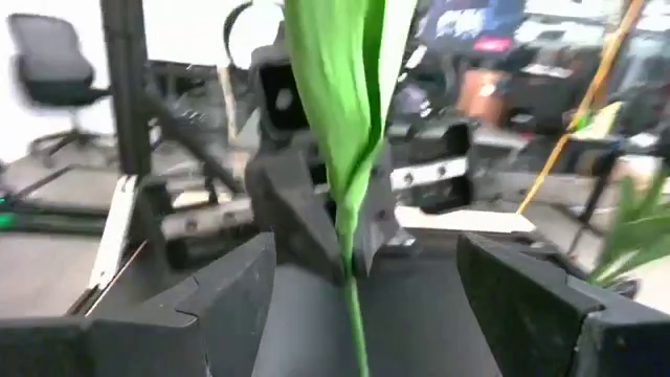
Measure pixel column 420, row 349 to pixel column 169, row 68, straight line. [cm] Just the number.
325.0

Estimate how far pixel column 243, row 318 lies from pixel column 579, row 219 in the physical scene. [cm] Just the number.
353.2

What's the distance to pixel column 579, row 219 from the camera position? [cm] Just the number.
292.3

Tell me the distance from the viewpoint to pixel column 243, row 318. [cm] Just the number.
7.9

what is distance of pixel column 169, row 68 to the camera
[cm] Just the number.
294.4

